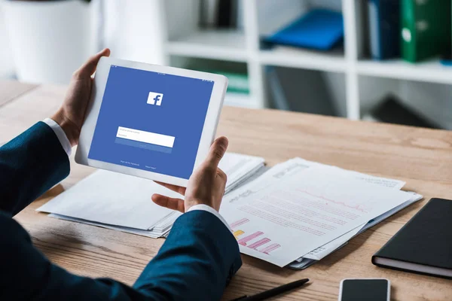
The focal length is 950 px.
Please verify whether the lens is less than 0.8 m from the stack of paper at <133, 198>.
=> no
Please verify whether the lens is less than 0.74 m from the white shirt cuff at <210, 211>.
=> no
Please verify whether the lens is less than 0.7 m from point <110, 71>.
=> no
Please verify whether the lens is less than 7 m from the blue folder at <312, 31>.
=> yes
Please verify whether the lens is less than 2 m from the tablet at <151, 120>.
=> yes
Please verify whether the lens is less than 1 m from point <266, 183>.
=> no
